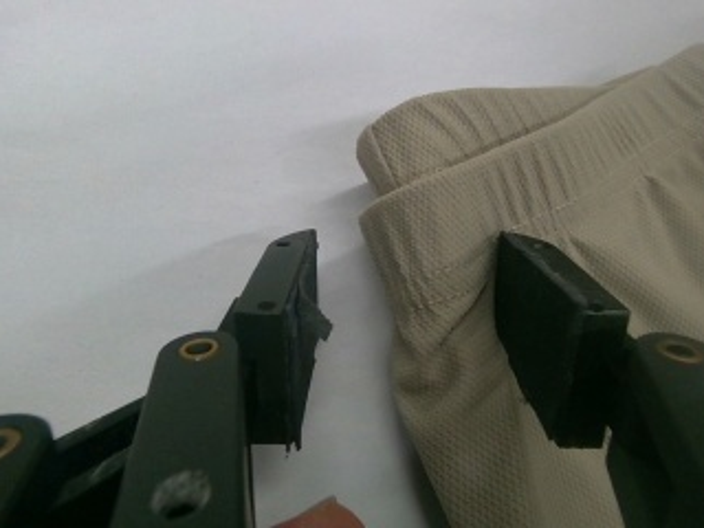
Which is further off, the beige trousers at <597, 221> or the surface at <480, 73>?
surface at <480, 73>
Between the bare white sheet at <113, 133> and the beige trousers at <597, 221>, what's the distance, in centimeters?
12.5
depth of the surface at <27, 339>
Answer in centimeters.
9.7
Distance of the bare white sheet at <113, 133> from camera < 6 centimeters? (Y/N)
N
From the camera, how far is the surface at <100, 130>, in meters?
0.122
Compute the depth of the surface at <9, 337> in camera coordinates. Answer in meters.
0.097
